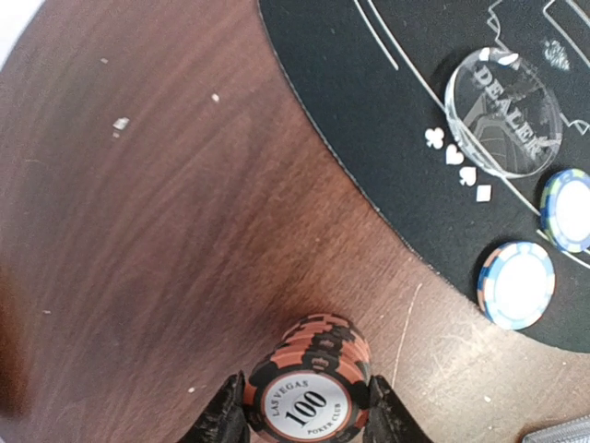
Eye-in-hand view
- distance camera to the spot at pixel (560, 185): 4.3 inches.
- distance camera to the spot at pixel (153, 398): 5.6 inches.
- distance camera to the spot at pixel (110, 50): 5.4 inches.
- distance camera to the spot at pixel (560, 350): 4.7 inches.
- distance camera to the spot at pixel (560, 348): 4.7 inches.
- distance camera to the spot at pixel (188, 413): 5.5 inches.
